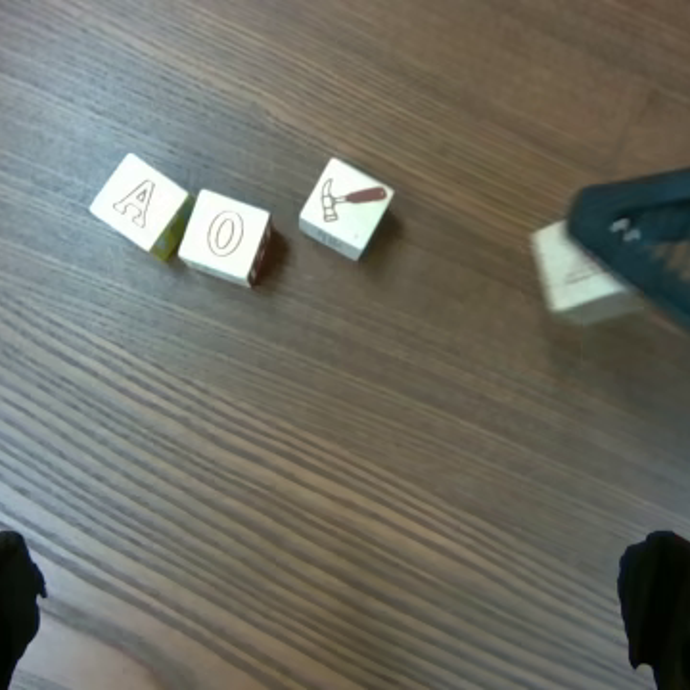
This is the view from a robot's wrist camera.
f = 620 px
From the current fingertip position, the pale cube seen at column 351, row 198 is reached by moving 0.01 meters right, 0.01 meters up and 0.19 meters forward.
